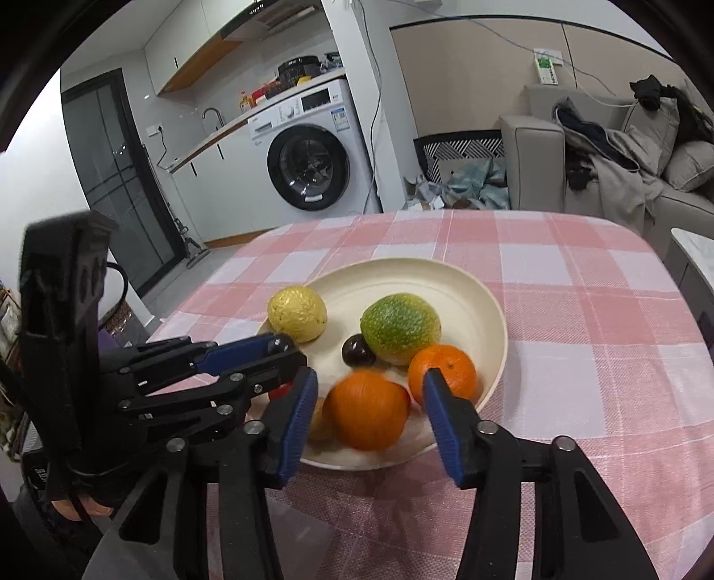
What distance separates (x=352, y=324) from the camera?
23.6 centimetres

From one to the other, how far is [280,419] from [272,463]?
0.061ft

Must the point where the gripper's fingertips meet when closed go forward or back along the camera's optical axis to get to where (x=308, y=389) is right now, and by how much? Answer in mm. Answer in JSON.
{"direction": "back", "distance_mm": 24}

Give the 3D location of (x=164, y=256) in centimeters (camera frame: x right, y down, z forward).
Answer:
(-174.6, -44.8, 180.9)

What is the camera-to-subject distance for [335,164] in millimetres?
1143

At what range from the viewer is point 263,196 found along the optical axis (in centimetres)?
152.2

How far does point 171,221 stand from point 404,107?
2010 mm

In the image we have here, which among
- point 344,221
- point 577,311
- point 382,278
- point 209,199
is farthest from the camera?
point 209,199

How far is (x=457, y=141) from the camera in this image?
133.3 cm

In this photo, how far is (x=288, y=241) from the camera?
1.464 feet

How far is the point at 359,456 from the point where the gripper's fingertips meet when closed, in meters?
0.047

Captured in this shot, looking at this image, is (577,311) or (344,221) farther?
(344,221)

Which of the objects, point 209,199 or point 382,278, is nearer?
point 382,278

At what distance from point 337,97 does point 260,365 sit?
1.245 meters

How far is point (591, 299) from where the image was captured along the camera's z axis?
18.6 centimetres

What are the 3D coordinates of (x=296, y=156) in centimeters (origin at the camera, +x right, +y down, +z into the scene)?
(-40.0, -83.3, 129.3)

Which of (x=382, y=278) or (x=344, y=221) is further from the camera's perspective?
(x=344, y=221)

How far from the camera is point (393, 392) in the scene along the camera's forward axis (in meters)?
0.132

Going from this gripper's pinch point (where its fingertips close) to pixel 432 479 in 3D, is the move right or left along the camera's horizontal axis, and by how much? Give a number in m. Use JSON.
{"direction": "right", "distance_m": 0.033}

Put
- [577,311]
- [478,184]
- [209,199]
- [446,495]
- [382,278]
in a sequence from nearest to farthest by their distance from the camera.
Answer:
[446,495] < [577,311] < [382,278] < [478,184] < [209,199]

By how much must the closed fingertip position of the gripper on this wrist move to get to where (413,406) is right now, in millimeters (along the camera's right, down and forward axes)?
(26, 24, 32)

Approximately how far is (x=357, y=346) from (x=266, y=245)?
1.176 feet

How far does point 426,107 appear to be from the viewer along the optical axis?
4.191 ft

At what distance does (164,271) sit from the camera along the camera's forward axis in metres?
1.830

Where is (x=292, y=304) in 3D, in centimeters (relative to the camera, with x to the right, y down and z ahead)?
(-6.1, -0.4, 20.8)

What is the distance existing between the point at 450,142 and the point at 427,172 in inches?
9.99

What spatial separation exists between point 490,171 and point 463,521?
5.548ft
